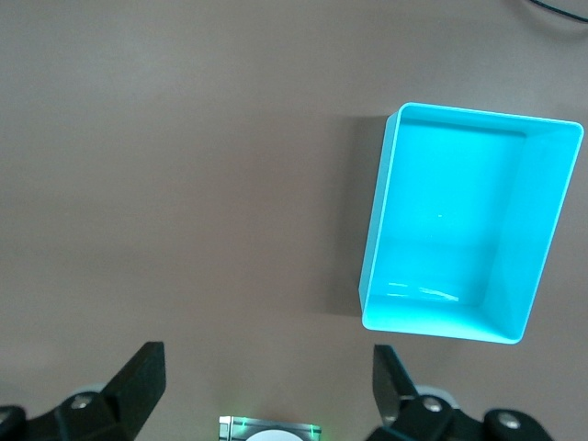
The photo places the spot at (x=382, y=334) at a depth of 25.0 inches.
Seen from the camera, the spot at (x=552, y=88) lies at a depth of 20.9 inches.
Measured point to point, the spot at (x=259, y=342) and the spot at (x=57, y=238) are 15.3 inches apart.
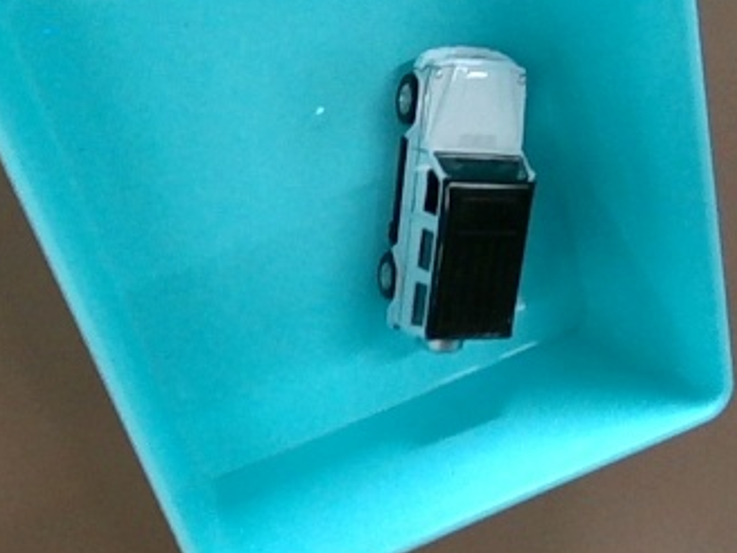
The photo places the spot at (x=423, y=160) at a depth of 15.1 inches.
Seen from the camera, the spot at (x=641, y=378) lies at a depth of 16.4 inches.
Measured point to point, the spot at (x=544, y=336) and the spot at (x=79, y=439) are 9.6 inches apart.
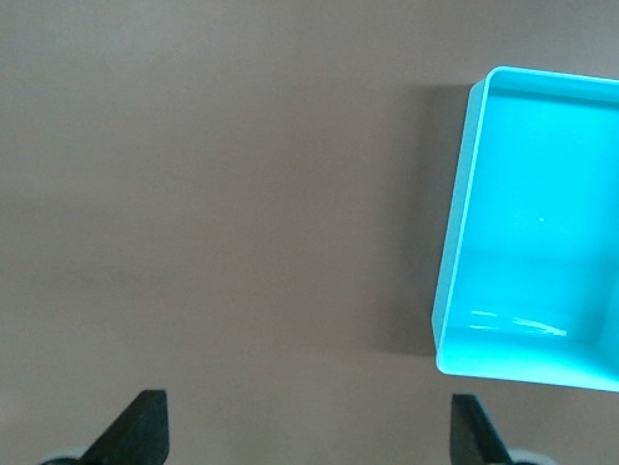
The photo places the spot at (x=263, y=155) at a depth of 22.5 inches.
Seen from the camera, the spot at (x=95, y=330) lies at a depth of 25.5 inches.
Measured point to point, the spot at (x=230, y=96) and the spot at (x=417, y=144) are 8.7 inches apart.
